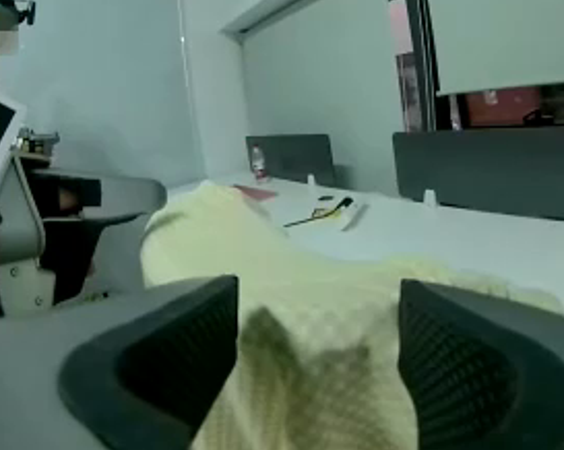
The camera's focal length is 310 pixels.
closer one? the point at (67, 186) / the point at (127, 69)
the point at (67, 186)
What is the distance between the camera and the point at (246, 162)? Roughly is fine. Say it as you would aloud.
two hundred twenty-three centimetres
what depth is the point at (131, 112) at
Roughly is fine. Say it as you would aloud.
one hundred seventy-seven centimetres
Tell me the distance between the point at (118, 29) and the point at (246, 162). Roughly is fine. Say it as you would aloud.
one hundred twenty-three centimetres
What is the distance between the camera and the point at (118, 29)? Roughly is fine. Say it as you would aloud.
one hundred fifty-seven centimetres
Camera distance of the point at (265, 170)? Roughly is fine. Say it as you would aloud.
one hundred sixty-seven centimetres
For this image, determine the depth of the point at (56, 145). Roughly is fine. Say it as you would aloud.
one hundred sixty centimetres
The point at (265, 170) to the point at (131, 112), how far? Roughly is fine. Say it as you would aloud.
ninety-three centimetres
